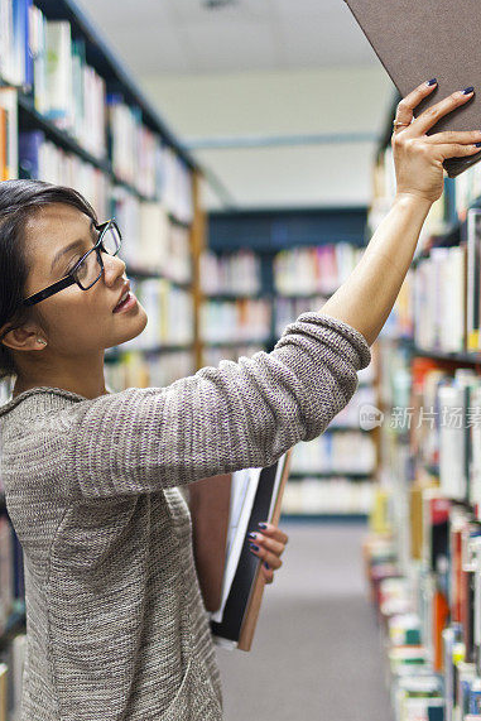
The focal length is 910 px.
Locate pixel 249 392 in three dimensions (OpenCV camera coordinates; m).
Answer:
(0.01, 0.03, 0.83)

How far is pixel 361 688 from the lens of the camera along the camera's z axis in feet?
10.9

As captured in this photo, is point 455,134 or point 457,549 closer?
point 455,134

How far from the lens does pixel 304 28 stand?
4.37m

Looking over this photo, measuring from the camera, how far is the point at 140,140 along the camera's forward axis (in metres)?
3.82

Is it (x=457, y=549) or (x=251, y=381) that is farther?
(x=457, y=549)

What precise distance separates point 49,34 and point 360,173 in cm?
526

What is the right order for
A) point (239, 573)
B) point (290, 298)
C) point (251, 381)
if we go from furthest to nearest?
point (290, 298) → point (239, 573) → point (251, 381)

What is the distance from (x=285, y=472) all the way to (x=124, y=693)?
426 mm

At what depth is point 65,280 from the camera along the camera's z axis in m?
0.98

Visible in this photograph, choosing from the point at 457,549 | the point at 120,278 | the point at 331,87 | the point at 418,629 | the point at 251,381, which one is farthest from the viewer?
the point at 331,87

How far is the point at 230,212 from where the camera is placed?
23.1 ft

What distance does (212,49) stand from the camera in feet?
16.4

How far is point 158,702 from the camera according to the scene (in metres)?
1.01

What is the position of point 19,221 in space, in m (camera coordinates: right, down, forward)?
(-0.24, -0.15, 0.98)

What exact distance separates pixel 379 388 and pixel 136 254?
255 cm

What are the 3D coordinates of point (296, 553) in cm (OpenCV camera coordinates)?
(34, 120, 557)

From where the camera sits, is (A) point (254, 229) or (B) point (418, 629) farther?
(A) point (254, 229)

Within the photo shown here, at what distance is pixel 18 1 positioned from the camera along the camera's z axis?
2.14 meters

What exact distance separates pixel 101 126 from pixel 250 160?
4.26 m

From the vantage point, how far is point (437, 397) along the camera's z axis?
2.47m

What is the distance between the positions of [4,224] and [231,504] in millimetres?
549

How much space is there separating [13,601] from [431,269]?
1493mm
